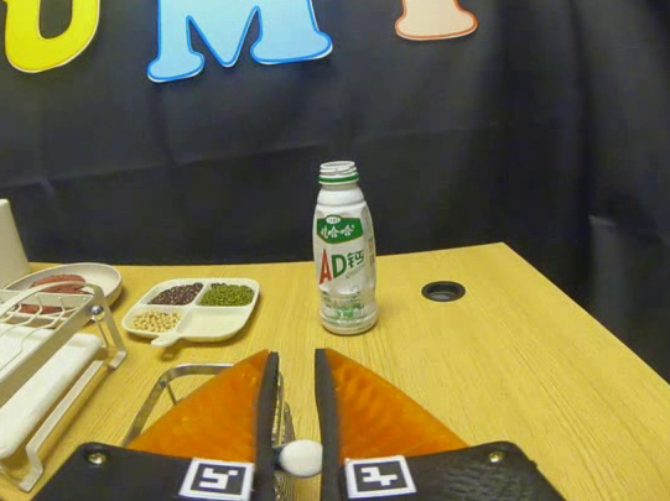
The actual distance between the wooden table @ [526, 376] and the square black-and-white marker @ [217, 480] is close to 31.9 centimetres.
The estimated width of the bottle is 6.0 centimetres.
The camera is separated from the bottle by 38.1 centimetres.
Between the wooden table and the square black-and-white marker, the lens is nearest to the square black-and-white marker.
